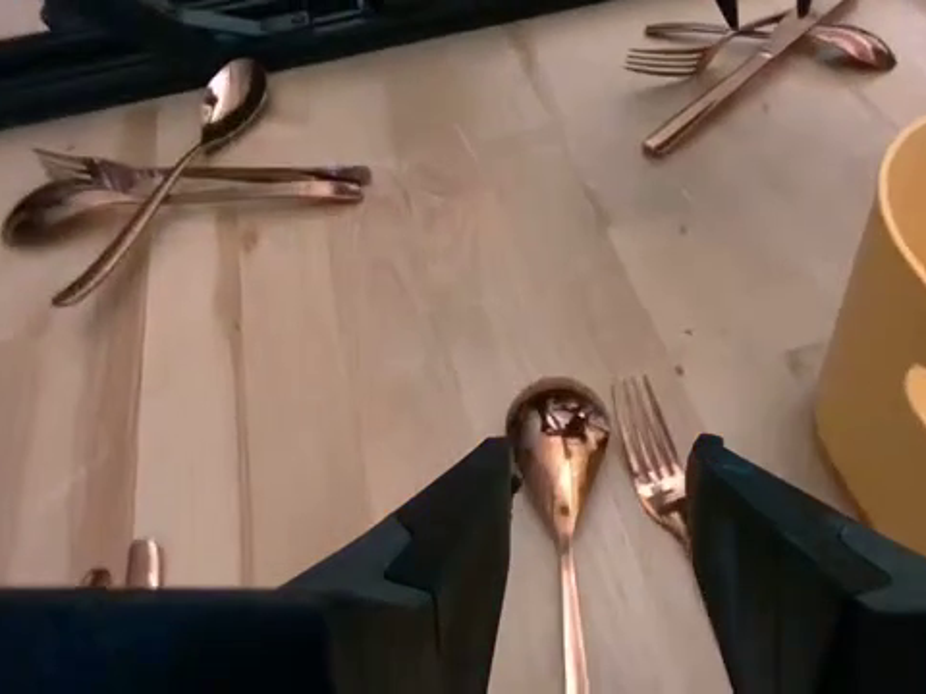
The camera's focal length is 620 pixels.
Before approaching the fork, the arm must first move 3 centimeters right and 8 centimeters down.
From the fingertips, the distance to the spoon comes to 15 centimeters.
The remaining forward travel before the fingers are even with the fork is 13 centimeters.
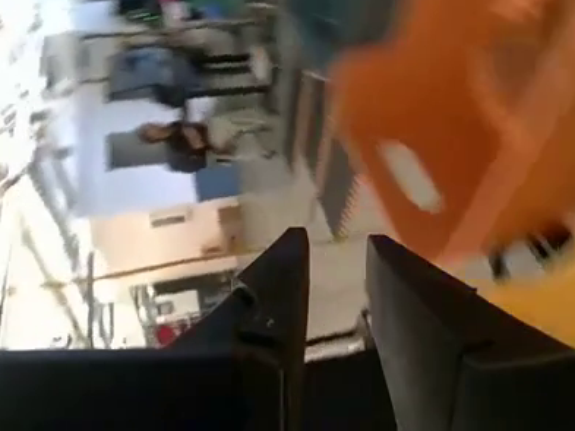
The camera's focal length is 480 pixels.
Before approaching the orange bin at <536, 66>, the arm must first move 14 centimeters right and 2 centimeters up.
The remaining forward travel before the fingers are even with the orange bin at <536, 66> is 21 centimeters.
